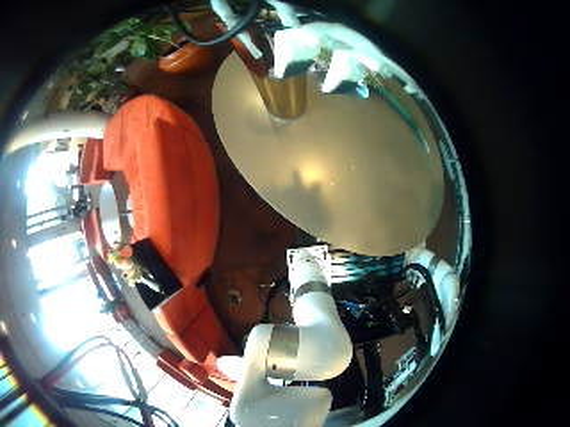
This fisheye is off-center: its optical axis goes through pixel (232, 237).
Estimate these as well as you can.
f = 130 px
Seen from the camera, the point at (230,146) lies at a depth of 31 cm.
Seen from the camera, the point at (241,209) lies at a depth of 109 cm.
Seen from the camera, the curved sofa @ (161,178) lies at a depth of 61 cm.
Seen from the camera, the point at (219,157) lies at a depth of 105 cm.
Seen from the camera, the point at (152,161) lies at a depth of 59 cm.
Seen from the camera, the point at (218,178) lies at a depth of 109 cm.
